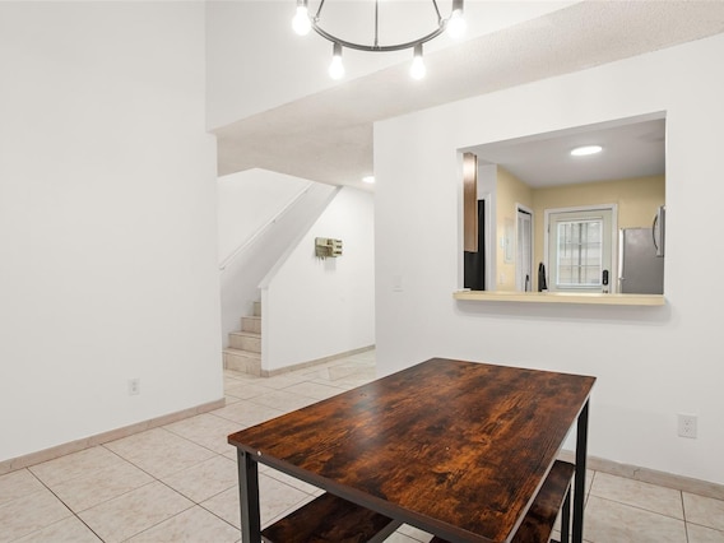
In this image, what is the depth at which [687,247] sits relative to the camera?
204 cm

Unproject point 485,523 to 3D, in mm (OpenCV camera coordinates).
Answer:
(222, 453, 737)

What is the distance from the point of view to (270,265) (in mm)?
6000

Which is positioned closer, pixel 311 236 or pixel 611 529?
pixel 611 529

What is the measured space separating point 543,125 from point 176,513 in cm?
289

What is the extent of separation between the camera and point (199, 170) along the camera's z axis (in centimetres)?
347

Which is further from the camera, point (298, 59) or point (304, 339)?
point (304, 339)

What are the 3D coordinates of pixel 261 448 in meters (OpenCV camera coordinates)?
(-0.26, 0.46, 1.09)

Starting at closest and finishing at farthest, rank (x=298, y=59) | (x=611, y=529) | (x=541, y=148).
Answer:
(x=611, y=529) → (x=298, y=59) → (x=541, y=148)

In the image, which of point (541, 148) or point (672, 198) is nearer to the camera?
point (672, 198)

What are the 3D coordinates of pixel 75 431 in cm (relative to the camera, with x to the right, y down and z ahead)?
(-186, 104, 277)

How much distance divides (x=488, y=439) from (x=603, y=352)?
1.57 m

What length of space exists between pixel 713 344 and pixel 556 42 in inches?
66.7

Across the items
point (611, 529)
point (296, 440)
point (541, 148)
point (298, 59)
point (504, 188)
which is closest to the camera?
point (296, 440)

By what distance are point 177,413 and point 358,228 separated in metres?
3.34

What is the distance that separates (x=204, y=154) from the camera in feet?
11.5

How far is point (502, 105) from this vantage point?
259 cm

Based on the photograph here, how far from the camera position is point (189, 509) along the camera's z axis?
6.83 feet

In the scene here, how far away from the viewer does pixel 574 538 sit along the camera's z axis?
1.59m

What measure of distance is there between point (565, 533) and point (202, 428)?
8.40 feet

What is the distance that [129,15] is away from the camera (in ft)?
9.90

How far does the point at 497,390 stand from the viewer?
5.02 ft

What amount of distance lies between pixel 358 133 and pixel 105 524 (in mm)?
3005
